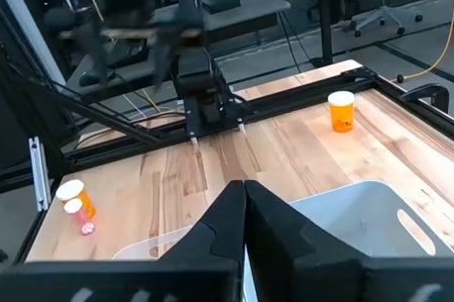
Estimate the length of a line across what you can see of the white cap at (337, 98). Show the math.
Actual span ≈ 4.5 cm
Edges: (328, 98), (354, 98)
Apparent span = 354 − 328 = 26 px
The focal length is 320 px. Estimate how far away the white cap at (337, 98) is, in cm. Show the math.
Depth = focal length × actual span ÷ apparent span = 320 × 4.5 ÷ 26 = 55.4 cm
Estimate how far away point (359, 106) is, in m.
0.669
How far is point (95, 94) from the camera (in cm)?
99.5
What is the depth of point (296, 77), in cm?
84.4
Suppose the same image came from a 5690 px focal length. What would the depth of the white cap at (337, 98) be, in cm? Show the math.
Depth = focal length × actual span ÷ apparent span = 5690 × 4.5 ÷ 26 = 984.8 cm
